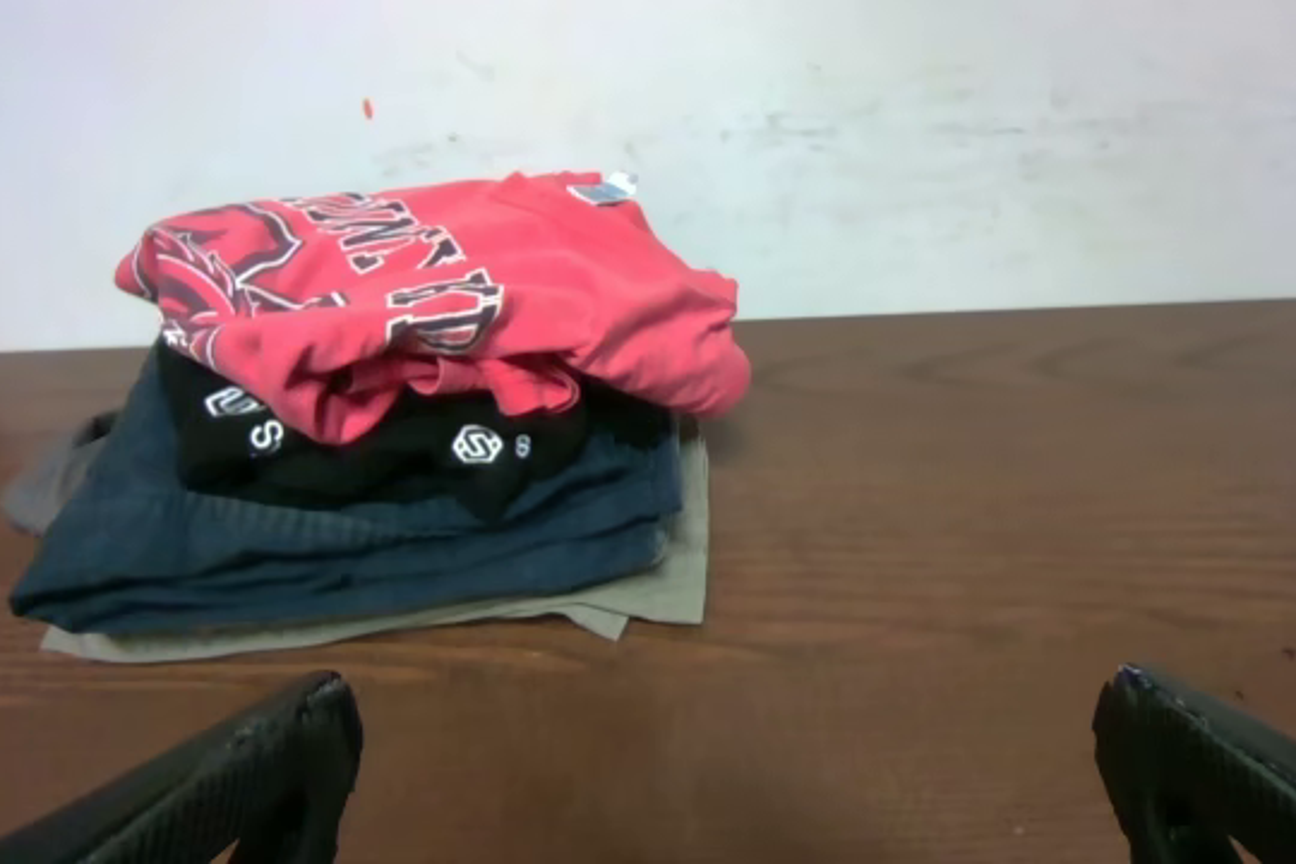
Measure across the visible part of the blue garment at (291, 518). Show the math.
Actual size ≈ 21.5 cm
Edge pixels: (80, 488), (638, 569)
Size in pixels = √((638 − 80)² + (569 − 488)²) = 564 px
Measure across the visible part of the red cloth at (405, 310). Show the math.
Actual size ≈ 24.8 cm
Edge pixels: (163, 330), (735, 285)
Size in pixels = √((735 − 163)² + (330 − 285)²) = 574 px
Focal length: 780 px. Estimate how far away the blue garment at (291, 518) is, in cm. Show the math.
Depth = focal length × actual size ÷ size in pixels = 780 × 21.5 ÷ 564 = 29.7 cm
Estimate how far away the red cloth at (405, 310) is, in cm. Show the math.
Depth = focal length × actual size ÷ size in pixels = 780 × 24.8 ÷ 574 = 33.7 cm
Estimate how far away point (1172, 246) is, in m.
0.607
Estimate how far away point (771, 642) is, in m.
0.328
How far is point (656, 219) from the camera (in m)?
0.575
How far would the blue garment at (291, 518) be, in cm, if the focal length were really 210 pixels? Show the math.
Depth = focal length × actual size ÷ size in pixels = 210 × 21.5 ÷ 564 = 8.0 cm
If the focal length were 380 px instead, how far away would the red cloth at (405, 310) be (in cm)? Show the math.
Depth = focal length × actual size ÷ size in pixels = 380 × 24.8 ÷ 574 = 16.4 cm
